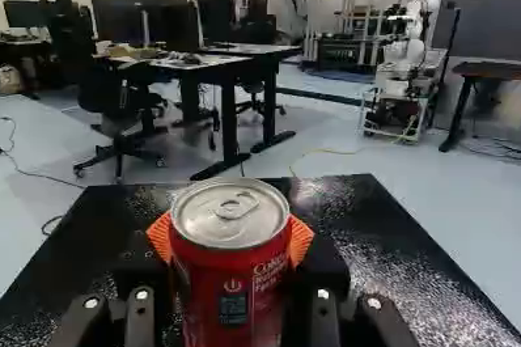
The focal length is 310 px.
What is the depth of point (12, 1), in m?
3.79
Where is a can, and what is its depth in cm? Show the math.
Location: (228, 224)
Endpoints: (178, 283), (279, 283)
Size in pixels = 279 − 178 = 101 px
True size ≈ 4.6 cm
Distance from the camera = focal length × true size / size in pixels = 310 × 4.6 / 101 = 14.1 cm
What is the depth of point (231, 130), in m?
2.32
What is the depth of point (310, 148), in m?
2.73
